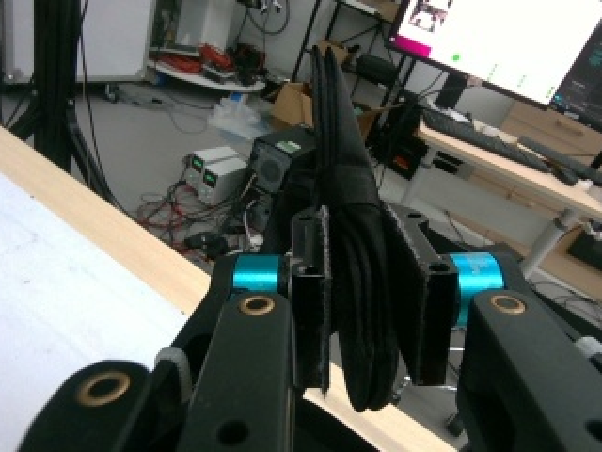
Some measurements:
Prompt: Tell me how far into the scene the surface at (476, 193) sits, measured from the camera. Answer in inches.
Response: 64.3 in

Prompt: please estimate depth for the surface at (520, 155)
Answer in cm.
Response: 127.2 cm

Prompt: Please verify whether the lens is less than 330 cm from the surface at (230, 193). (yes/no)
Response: yes

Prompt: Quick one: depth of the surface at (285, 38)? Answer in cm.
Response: 305.4 cm

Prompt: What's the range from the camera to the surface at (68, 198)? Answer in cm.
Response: 45.0 cm

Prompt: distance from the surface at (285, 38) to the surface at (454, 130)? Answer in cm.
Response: 219.9 cm

